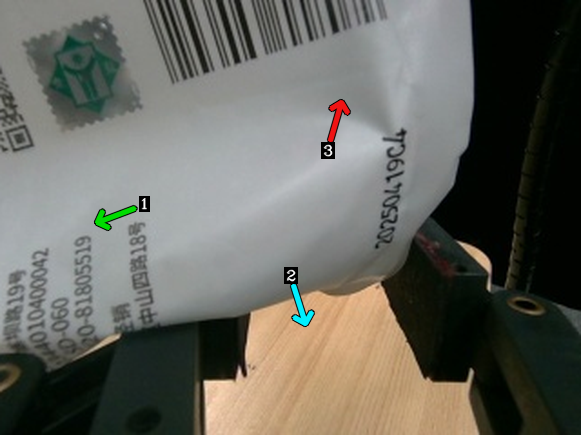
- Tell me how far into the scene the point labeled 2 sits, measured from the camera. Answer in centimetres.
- The estimated depth of the point labeled 2 from the camera is 25.5 centimetres.
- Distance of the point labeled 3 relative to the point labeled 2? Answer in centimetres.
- Between the point labeled 2 and the point labeled 3, the distance is 21.1 centimetres.
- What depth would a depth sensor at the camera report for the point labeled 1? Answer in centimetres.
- The distance from the camera to the point labeled 1 is 6.6 centimetres.
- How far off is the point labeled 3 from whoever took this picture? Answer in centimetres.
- The point labeled 3 appears at a camera distance of 6.3 centimetres.
